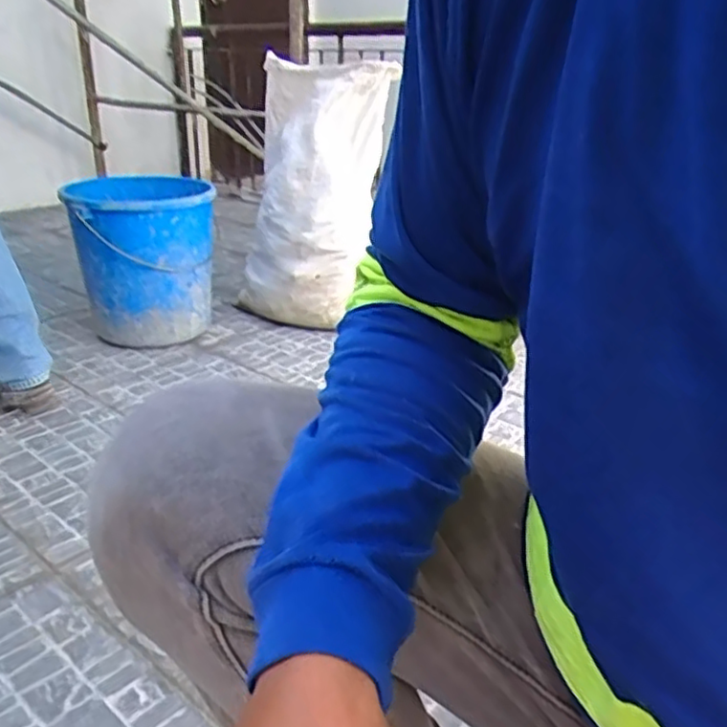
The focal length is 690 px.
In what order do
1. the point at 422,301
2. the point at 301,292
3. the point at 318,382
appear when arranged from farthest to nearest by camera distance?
the point at 301,292
the point at 318,382
the point at 422,301

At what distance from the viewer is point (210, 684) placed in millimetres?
370

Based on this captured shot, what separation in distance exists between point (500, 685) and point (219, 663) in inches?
5.89

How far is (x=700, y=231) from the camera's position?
167 millimetres

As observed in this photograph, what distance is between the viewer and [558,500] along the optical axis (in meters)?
0.25

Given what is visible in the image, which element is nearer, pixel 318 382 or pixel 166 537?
pixel 166 537

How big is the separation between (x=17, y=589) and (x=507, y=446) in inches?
29.77

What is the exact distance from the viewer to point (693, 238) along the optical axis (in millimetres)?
170

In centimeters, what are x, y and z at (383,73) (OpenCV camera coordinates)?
(4.4, -65.8, 155.3)

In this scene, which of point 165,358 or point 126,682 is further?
point 165,358

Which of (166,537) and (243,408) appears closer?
(166,537)

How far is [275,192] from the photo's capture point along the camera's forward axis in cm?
162.9

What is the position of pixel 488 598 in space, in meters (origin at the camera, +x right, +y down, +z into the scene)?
(0.068, 0.127, 0.371)

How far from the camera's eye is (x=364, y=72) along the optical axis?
5.038ft

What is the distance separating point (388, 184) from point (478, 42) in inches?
3.99

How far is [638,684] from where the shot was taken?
0.25 m

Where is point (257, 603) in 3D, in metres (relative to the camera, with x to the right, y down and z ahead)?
(-0.041, 0.093, 0.265)

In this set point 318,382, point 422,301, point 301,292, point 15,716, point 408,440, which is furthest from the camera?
point 301,292

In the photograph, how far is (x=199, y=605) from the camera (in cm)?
33.2

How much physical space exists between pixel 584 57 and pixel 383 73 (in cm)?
148.4

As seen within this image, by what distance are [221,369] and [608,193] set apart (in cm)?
141.2

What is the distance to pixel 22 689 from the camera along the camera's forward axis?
762 mm
